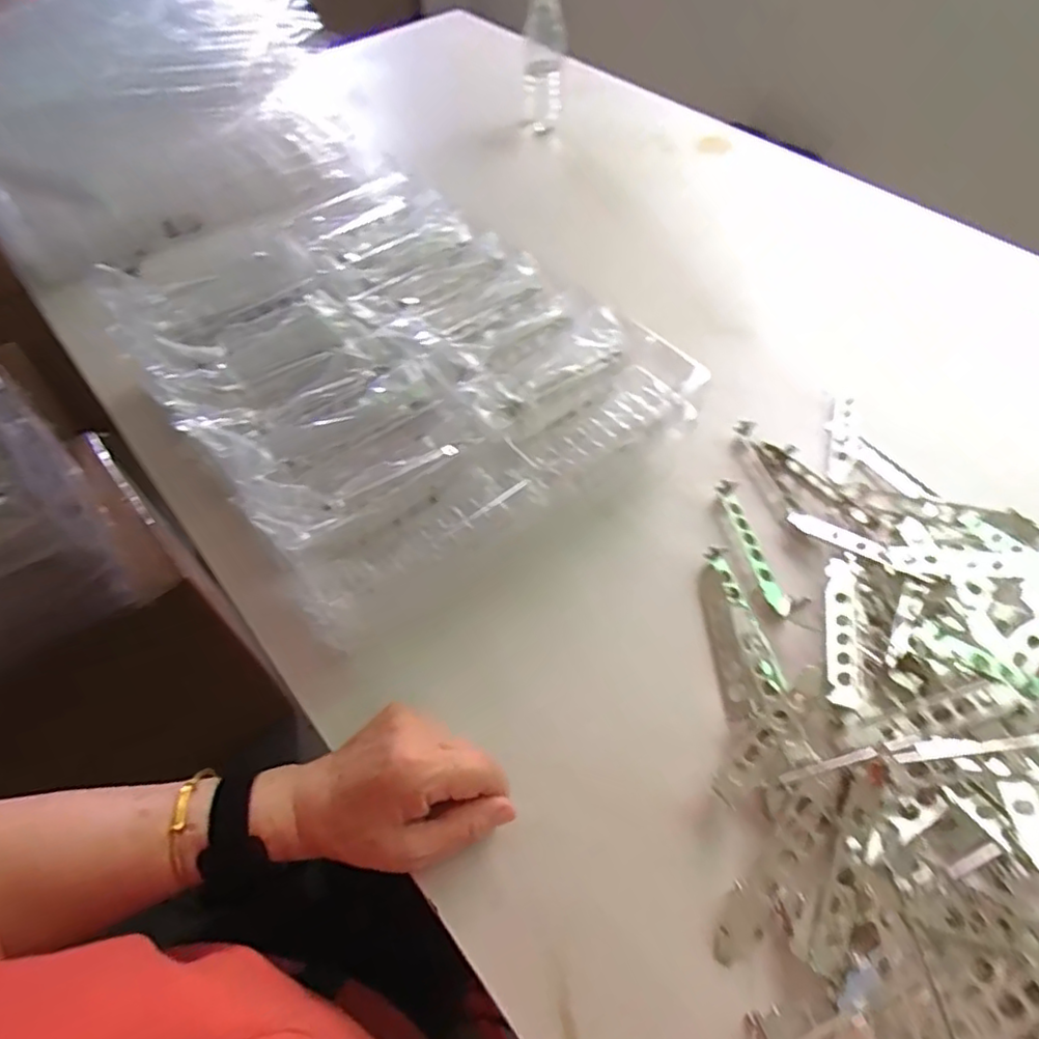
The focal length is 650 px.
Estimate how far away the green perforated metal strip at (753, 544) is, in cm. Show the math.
Endpoints: (715, 487), (792, 612)
Real span: about 11.7 cm
Span in pixels = sqrt((792 - 715)^2 + (612 - 487)^2) = 147 px
Distance = focal length * real span / span in pixels = 650 * 11.7 / 147 = 51.7 cm
